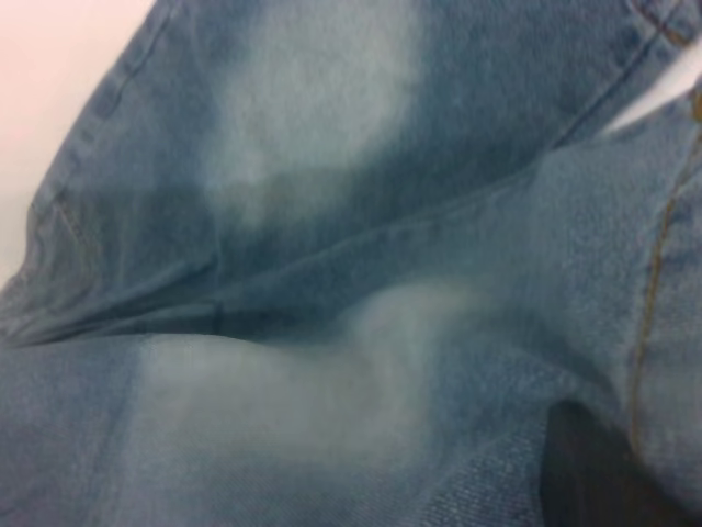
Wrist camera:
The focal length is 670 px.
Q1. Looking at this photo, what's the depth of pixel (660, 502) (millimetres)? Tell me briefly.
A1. 95 millimeters from the camera.

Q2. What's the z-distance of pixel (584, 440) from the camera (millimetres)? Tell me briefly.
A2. Somewhere near 110 millimeters.

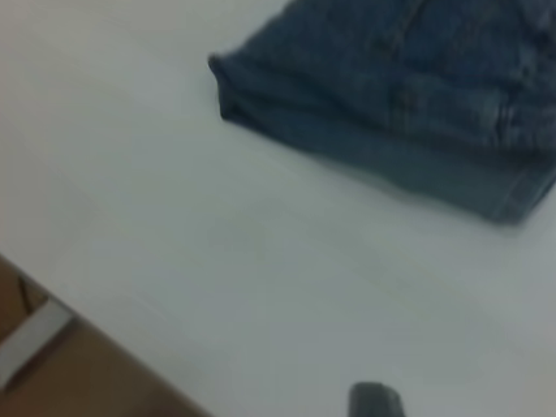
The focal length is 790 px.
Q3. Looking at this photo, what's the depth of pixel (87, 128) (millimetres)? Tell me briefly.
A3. 614 millimeters from the camera.

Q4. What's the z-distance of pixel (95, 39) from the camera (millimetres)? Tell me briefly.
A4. Somewhere near 668 millimeters.

